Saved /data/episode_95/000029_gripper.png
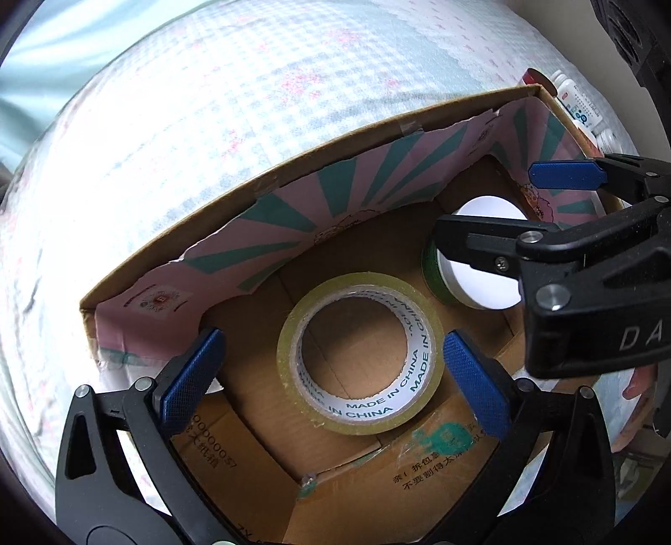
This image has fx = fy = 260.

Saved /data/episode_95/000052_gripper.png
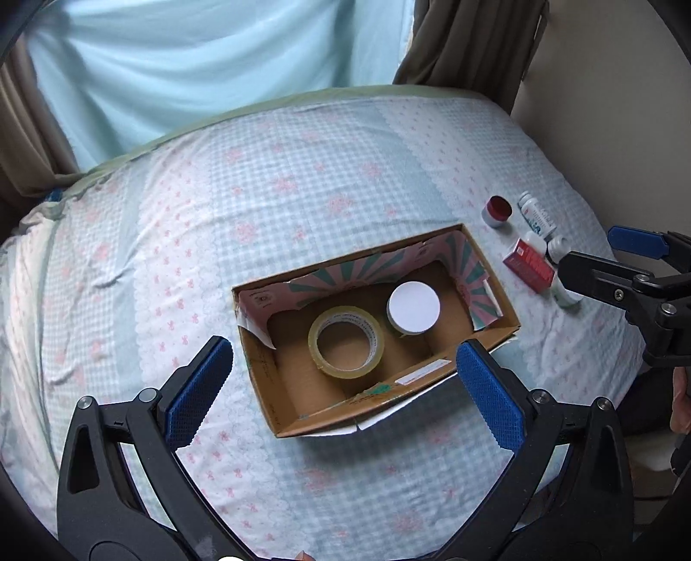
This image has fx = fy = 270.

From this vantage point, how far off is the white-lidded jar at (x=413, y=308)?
Approx. 33.3 centimeters.

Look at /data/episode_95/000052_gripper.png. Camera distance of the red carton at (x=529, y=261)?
Approx. 39.5 centimeters.

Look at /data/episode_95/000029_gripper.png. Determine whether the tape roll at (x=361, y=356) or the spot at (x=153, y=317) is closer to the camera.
The spot at (x=153, y=317).

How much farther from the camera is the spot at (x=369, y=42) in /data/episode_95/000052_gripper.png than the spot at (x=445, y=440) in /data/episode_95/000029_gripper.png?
58.1 centimeters.

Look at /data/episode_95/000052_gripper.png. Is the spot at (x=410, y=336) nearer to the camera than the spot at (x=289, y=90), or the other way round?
The spot at (x=410, y=336).

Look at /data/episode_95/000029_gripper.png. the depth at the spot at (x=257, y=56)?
Approx. 21.9 centimeters.

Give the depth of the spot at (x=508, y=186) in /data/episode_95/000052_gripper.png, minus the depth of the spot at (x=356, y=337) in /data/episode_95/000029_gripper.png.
34.8 centimeters.

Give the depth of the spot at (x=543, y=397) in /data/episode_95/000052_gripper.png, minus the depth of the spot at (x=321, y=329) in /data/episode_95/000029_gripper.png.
-10.9 centimeters.

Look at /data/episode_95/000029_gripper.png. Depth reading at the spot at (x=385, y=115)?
Approx. 20.5 centimeters.

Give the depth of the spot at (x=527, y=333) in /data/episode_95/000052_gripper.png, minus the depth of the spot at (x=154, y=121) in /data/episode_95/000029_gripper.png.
17.2 centimeters.

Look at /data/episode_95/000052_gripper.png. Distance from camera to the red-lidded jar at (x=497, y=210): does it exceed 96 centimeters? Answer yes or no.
No.

